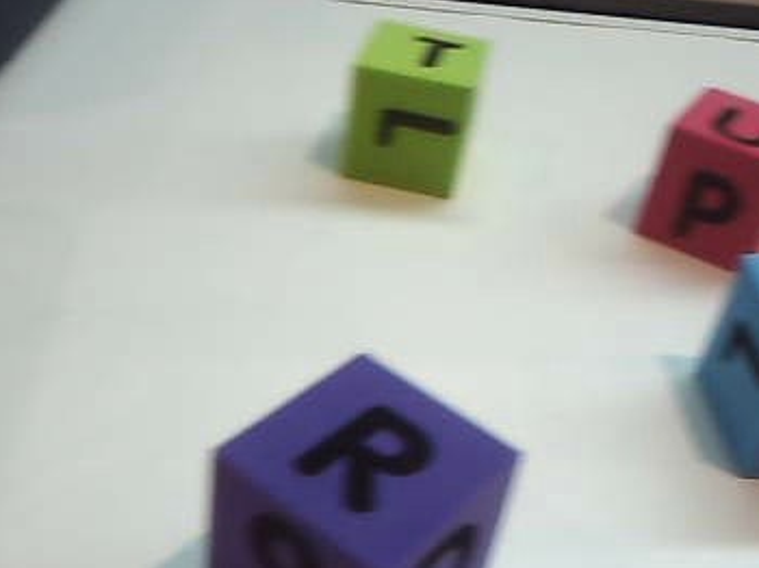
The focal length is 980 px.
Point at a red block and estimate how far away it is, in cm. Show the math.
Location: (734, 155)
Edges: (696, 254), (757, 103)
Size in pixels = sqrt((757 - 696)^2 + (254 - 103)^2) = 163 px
True size ≈ 6.6 cm
Distance = focal length * true size / size in pixels = 980 * 6.6 / 163 = 39.7 cm
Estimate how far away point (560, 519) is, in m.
0.280
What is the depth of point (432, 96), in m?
0.385
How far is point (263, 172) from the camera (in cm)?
40.8
